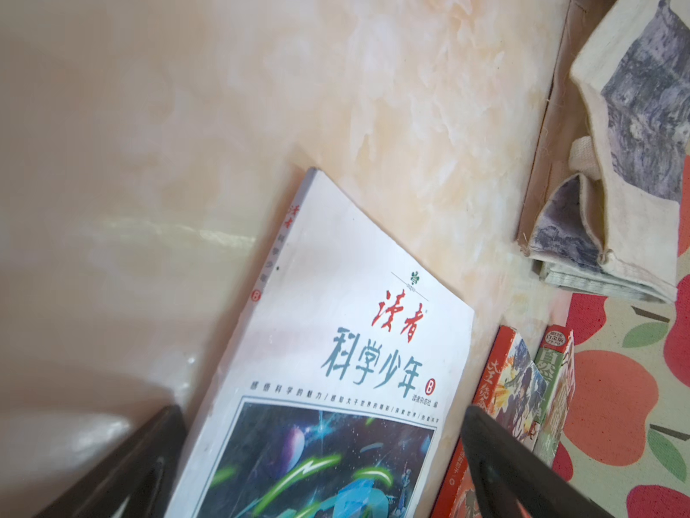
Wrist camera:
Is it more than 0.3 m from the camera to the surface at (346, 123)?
No.
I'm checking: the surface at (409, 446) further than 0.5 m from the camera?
No.
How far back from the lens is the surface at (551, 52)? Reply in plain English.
The camera is 0.288 m from the surface at (551, 52).
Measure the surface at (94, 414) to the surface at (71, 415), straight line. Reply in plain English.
Close to 0.005 m.
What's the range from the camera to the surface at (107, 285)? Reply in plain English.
It's about 0.075 m away.
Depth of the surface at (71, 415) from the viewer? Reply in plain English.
About 0.074 m from the camera.
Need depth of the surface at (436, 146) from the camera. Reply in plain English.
The camera is 0.179 m from the surface at (436, 146).
